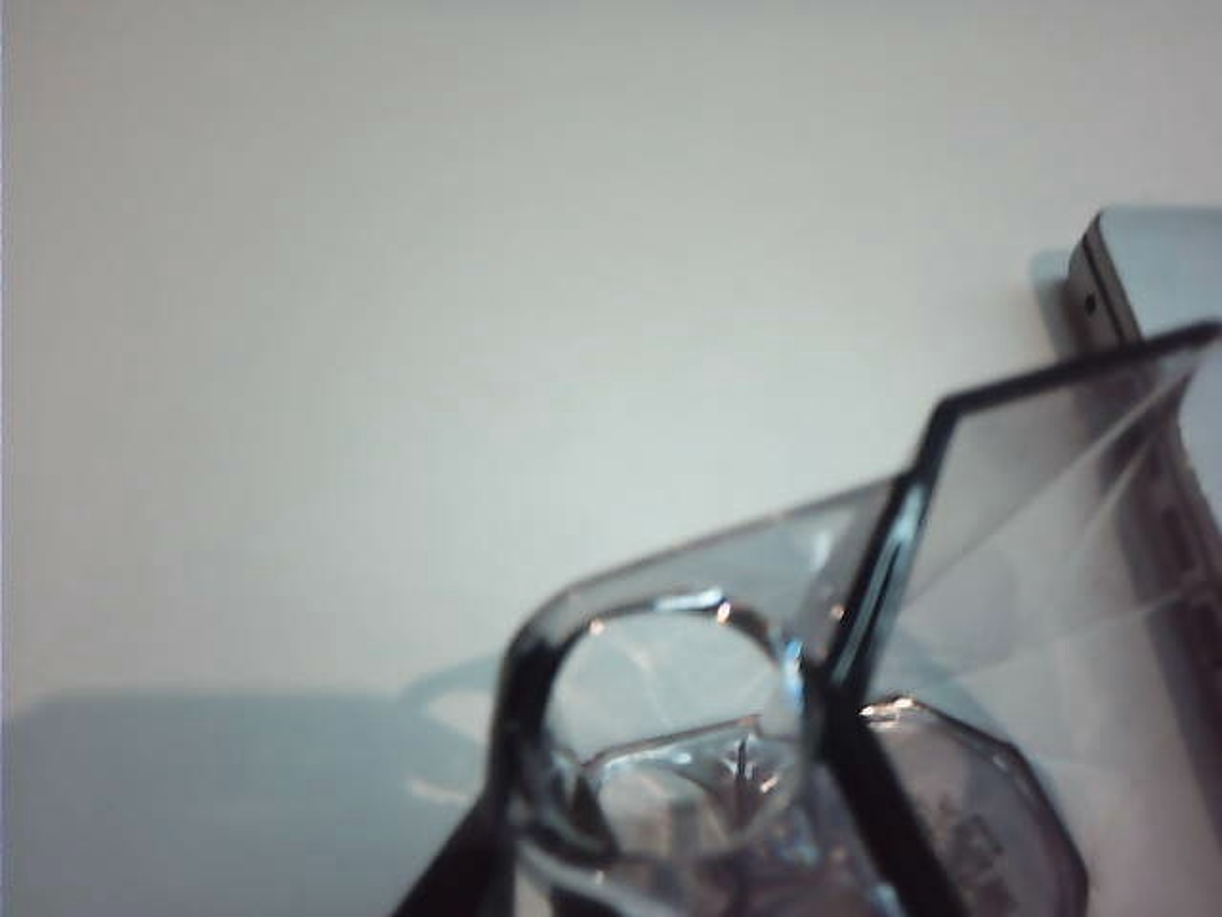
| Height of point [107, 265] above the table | 0.000 m |
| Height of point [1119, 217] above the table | 0.021 m |
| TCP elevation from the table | 0.065 m |
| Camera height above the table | 0.166 m |
